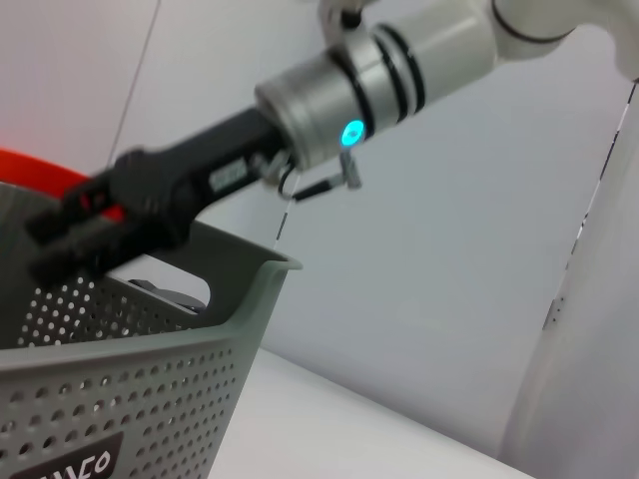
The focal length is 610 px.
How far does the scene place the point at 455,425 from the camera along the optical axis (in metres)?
0.824

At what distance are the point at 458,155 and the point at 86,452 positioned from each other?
700 mm

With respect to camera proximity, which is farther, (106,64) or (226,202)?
(226,202)

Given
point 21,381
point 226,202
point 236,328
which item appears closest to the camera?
point 21,381

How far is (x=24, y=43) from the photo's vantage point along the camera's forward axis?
17.69 inches

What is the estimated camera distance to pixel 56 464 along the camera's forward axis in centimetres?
22.5

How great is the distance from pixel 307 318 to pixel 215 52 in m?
0.409

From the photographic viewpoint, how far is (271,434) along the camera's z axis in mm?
598

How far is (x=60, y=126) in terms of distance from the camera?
499 mm

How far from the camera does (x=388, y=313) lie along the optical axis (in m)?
0.858

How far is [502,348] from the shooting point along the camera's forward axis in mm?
814

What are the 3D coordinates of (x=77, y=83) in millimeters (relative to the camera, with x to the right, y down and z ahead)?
(-192, -131, 502)

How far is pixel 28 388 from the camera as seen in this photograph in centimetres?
19.9

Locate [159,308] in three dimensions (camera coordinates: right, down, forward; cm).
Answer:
(-11.0, 4.7, 43.9)

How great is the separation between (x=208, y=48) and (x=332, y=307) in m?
0.410

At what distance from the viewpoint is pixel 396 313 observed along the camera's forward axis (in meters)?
0.855

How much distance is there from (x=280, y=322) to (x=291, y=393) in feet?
0.580

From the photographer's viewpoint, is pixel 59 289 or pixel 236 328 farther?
pixel 59 289

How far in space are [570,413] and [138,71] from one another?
66.5cm

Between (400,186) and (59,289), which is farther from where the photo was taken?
(400,186)

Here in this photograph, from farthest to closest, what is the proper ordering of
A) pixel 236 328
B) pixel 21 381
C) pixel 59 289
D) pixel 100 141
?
pixel 100 141 → pixel 59 289 → pixel 236 328 → pixel 21 381

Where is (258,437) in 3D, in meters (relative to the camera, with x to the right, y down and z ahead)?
(-0.052, 0.185, 0.580)

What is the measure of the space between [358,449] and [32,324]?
348 millimetres
